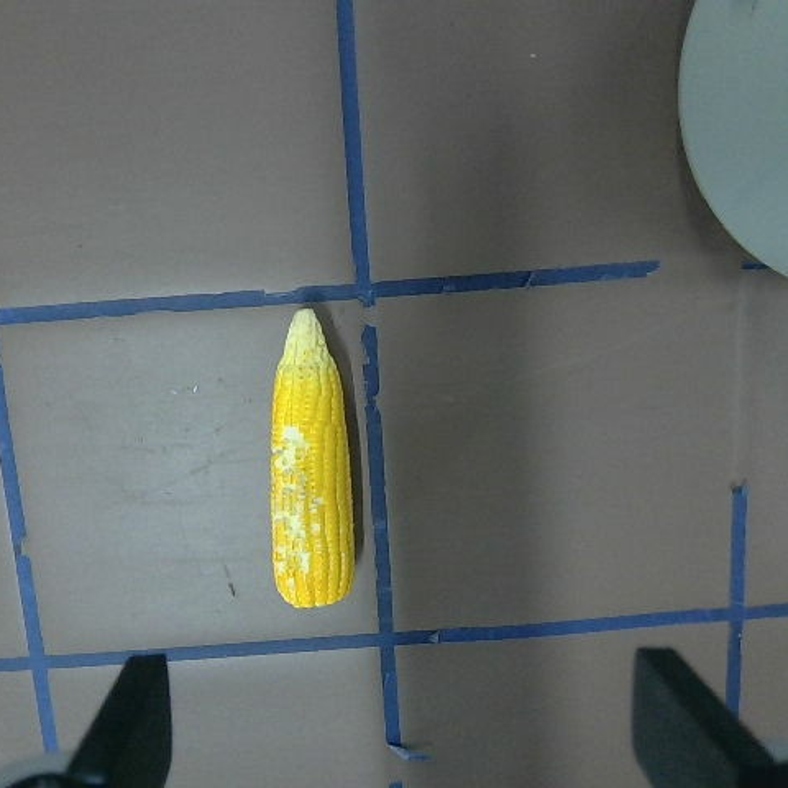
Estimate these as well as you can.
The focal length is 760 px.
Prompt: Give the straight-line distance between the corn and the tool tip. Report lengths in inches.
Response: 12.0

